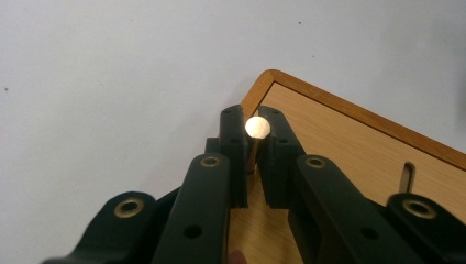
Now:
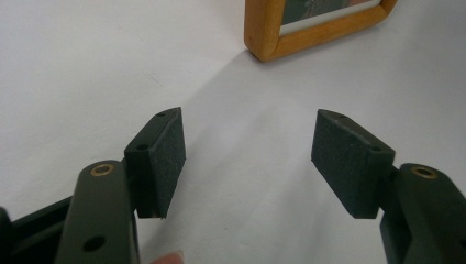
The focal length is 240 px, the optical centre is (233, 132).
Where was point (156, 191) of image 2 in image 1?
on the gripper
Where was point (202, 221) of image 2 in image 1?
out of view
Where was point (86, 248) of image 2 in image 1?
on the gripper
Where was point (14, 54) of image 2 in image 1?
out of view
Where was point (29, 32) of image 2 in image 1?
out of view
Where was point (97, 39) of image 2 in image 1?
out of view
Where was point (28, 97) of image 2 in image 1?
out of view
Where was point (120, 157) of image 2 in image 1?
on the gripper
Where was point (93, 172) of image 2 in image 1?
on the gripper
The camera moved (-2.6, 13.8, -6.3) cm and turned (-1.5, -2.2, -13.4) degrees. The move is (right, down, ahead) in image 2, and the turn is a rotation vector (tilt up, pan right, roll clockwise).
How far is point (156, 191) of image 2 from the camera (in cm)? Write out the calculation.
Same point in image 1: it moves with the camera, so can't triangulate
Depth by eye ≈ 7.3 cm
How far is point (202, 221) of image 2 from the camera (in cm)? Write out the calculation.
Same point in image 1: out of view, so can't triangulate
Depth by eye ≈ 10.7 cm
